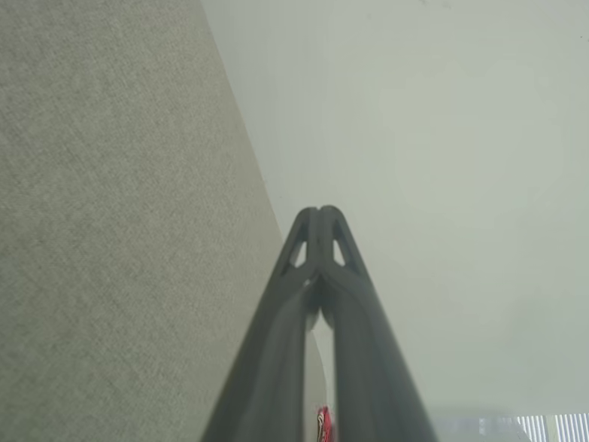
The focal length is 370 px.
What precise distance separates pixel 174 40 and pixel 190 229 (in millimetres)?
142

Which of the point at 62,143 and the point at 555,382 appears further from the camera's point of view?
the point at 555,382

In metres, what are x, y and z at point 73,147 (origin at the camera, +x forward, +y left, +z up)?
(0.184, 0.106, 0.036)

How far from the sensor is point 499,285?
2.566 feet

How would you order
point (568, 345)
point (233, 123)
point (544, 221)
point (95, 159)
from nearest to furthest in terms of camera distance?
point (95, 159)
point (233, 123)
point (544, 221)
point (568, 345)

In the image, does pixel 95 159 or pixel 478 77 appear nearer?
pixel 95 159

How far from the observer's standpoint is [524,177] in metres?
0.617

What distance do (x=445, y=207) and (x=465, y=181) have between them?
6.6 cm

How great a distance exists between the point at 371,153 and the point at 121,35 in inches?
19.04

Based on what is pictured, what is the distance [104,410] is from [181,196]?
0.433 ft

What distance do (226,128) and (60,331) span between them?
0.731ft

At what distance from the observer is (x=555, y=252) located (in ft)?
2.296

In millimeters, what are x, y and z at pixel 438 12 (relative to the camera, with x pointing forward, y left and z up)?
(484, -207, 301)

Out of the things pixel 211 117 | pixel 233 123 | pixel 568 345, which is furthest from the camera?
pixel 568 345

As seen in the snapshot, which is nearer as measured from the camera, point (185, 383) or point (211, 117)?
point (185, 383)

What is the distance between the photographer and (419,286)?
0.824m

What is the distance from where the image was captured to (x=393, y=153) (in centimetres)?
63.3

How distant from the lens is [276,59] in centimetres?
56.1

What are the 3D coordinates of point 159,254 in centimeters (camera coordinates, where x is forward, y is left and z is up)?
(23.9, 8.3, -2.0)

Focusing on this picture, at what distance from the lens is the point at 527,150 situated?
1.924 feet

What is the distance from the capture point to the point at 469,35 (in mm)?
496

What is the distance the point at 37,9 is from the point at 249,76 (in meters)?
0.442

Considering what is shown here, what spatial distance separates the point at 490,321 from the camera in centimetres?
83.9
